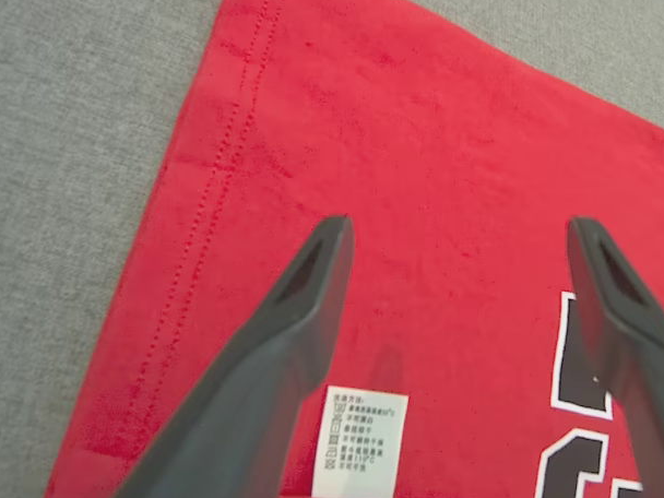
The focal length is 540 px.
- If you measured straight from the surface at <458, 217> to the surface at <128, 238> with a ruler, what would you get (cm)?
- 10.6 cm
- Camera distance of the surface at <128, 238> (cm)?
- 16.3 cm
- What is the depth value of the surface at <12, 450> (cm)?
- 15.0 cm
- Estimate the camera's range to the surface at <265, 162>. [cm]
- 17.6 cm
